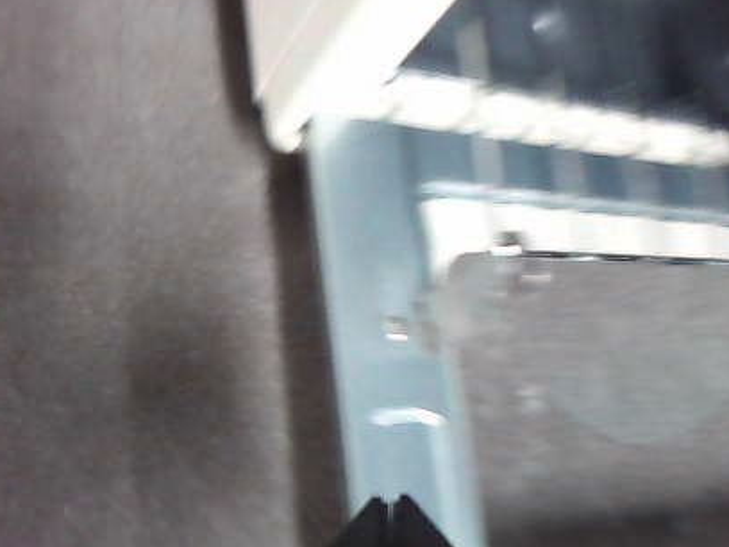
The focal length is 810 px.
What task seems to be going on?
Unclear; the gripper isn't visibly holding anything
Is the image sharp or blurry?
The image is blurry, with some overexposed white areas.
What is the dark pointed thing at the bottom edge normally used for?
Gripping objects
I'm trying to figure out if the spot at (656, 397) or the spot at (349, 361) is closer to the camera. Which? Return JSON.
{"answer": "spot at (349, 361)"}
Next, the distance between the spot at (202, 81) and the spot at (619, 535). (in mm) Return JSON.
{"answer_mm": 195}
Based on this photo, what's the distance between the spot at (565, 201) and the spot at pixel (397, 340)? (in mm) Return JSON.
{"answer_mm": 80}
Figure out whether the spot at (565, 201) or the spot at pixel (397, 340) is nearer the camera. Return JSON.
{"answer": "spot at pixel (397, 340)"}
